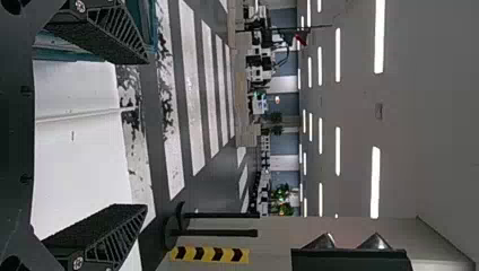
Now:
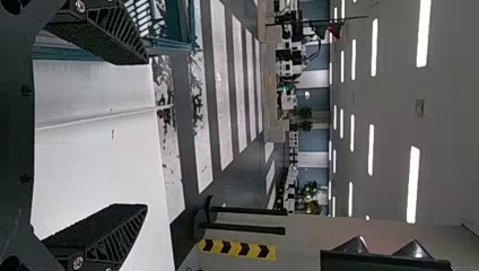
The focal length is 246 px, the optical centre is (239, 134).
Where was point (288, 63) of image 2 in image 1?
[258, 69]
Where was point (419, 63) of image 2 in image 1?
[377, 70]
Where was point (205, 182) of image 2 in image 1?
[176, 188]
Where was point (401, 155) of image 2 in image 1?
[365, 155]
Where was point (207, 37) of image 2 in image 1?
[176, 42]
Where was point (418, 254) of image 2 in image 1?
[379, 246]
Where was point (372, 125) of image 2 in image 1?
[338, 128]
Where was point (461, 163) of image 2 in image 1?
[414, 160]
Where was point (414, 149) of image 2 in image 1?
[375, 149]
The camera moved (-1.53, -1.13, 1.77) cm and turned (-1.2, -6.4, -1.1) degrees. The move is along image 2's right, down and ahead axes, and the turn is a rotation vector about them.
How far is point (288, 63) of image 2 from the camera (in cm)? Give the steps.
Match in image 1: (258, 69)
Lens distortion: small
With the camera's turn undone = (258, 69) rotated by (1.2, 6.4, 1.1) degrees = (288, 63)
Disparity in x = 288 - 288 = 0 px, too small to triangulate
Depth by eye: about 879.4 cm
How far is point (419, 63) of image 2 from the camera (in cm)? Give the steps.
Match in image 1: (377, 70)
Lens distortion: small
With the camera's turn undone = (377, 70) rotated by (1.2, 6.4, 1.1) degrees = (418, 63)
Disparity in x = 418 - 419 = -1 px, too small to triangulate
Depth by eye: about 343.6 cm
